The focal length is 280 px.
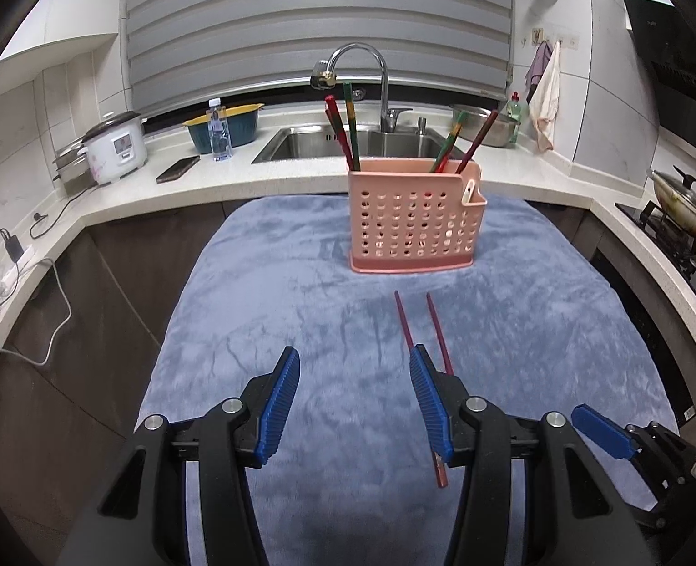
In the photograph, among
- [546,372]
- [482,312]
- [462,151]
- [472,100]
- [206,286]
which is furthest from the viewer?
[472,100]

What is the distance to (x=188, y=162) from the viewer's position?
2.157 ft

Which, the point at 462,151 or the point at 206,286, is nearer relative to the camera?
the point at 206,286

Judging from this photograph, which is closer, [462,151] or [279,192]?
[279,192]

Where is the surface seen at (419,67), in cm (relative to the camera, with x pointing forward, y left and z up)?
(83.7, -27.9, 84.7)

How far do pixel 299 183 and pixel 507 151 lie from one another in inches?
28.84

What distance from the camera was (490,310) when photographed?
0.322m

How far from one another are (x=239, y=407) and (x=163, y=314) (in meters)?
0.984

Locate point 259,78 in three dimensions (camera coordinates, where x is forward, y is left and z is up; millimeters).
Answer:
(843, 354, 800)

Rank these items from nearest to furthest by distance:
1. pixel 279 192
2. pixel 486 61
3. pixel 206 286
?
pixel 206 286
pixel 279 192
pixel 486 61

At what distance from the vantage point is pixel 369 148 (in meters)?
0.941

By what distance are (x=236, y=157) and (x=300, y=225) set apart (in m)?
0.373

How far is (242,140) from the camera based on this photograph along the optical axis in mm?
756

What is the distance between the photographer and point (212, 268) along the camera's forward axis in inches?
16.21

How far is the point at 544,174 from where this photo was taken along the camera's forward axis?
0.639m

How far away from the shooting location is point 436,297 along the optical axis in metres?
0.347

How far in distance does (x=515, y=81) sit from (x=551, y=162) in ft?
1.432

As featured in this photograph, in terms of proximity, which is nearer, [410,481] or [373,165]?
[410,481]

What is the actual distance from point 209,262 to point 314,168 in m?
0.301

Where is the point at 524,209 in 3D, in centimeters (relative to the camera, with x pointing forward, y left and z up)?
(53.1, -40.0, 16.5)

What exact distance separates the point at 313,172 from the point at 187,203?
0.989 ft

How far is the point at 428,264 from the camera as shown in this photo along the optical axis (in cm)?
38.4

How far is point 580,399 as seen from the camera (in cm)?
21.6
